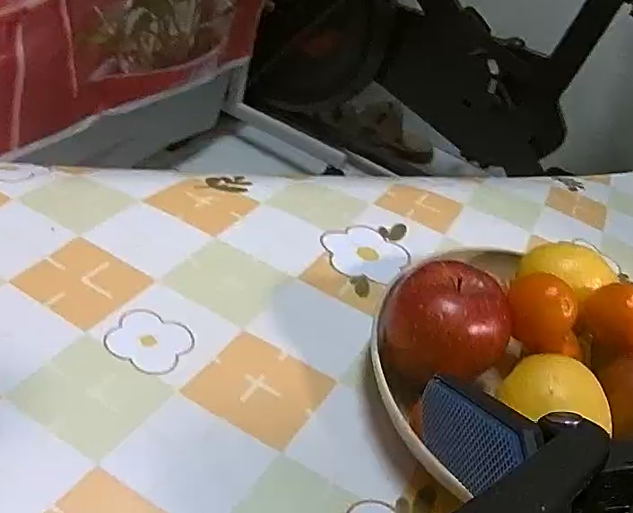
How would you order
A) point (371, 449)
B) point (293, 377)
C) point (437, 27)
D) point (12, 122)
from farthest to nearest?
1. point (437, 27)
2. point (12, 122)
3. point (293, 377)
4. point (371, 449)

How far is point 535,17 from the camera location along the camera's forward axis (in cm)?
135.6

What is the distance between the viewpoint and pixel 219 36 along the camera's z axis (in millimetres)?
1194

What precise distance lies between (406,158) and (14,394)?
1296mm

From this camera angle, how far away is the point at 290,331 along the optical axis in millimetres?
340

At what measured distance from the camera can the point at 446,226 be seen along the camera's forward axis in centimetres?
46.0

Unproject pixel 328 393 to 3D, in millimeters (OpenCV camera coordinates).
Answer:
(7, 65, 315)

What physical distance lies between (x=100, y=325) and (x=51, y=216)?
93mm

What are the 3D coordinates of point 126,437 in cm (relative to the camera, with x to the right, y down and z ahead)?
(-7.8, 7.7, 26.5)

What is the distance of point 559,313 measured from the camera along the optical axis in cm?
31.0

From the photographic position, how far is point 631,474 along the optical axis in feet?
0.298

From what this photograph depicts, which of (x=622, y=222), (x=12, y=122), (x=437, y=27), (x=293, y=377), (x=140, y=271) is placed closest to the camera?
(x=293, y=377)

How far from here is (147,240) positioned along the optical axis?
1.210 ft

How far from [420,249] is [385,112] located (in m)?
1.040

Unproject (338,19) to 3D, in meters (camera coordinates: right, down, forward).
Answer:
(0.055, -0.485, 1.309)

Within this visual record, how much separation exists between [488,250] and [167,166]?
1.000 m

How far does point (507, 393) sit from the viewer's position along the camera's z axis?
0.279 metres

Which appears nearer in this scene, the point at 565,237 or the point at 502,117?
the point at 565,237

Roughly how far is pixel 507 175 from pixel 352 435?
1.120 meters

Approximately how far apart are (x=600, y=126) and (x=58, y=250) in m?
1.359

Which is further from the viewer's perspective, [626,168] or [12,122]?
[626,168]

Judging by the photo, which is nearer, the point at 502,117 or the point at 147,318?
the point at 147,318

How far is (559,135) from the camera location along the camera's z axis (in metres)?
1.253
